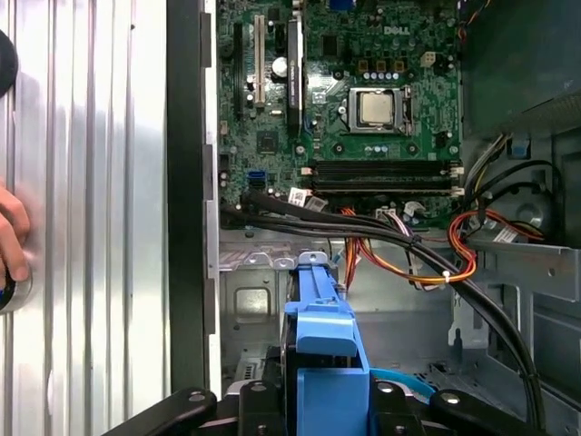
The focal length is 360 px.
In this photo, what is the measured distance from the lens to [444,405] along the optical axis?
0.331 ft

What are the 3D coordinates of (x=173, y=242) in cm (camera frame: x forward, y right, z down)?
(19.6, -6.4, 1.1)

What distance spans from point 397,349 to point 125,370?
0.28 metres

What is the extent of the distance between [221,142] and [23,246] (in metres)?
0.23

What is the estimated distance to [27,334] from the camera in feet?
1.19

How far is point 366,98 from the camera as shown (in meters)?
0.35

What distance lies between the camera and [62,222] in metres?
0.37

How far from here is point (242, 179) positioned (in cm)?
35.5

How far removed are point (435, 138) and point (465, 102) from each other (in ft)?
0.17

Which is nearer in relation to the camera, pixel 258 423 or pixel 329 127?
pixel 258 423

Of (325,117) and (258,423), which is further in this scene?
(325,117)

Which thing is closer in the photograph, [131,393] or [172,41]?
[172,41]

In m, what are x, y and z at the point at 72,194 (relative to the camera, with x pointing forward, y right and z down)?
(0.367, -0.225, -0.029)

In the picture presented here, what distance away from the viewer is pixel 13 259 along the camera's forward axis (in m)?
0.33

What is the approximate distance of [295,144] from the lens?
358mm

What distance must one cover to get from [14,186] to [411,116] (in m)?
0.41

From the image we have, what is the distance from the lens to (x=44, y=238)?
14.34 inches

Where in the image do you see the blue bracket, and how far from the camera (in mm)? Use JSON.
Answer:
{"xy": [318, 337], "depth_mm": 103}
